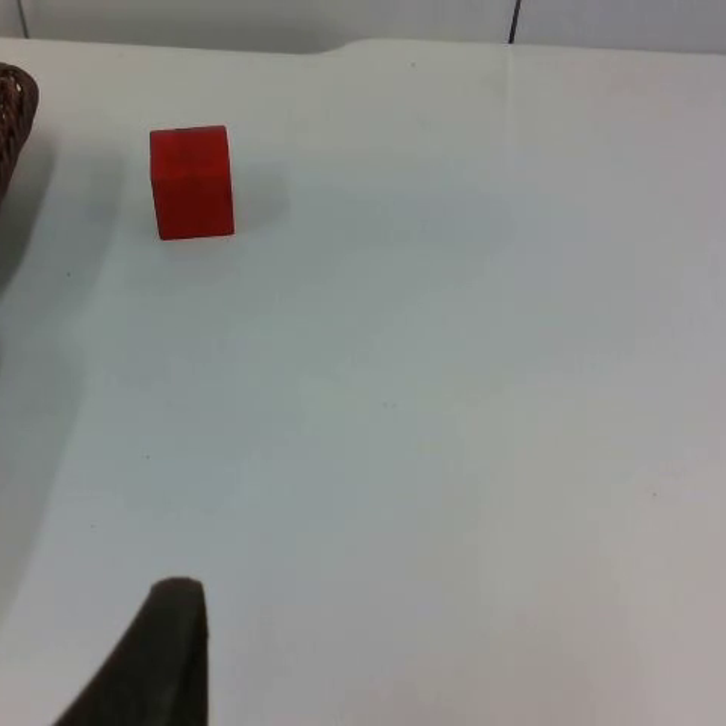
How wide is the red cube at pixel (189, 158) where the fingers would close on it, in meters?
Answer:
I'd say 0.046 meters.
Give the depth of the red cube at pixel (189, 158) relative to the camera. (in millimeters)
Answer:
The camera is 559 millimeters from the red cube at pixel (189, 158).
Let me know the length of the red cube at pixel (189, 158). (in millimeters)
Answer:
Best guess, 66 millimeters.
